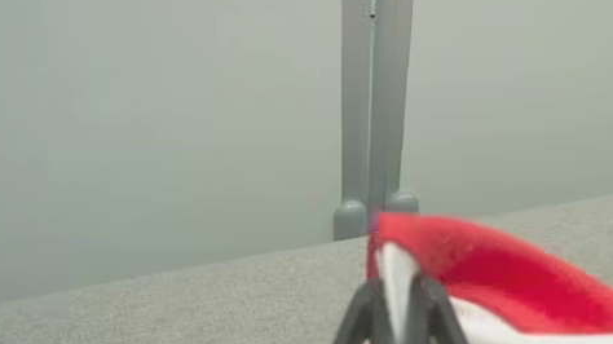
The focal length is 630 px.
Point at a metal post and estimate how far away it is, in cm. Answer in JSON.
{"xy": [388, 13], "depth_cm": 63.6}
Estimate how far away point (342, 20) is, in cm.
61.9
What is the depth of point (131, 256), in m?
0.660
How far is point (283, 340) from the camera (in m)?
0.321
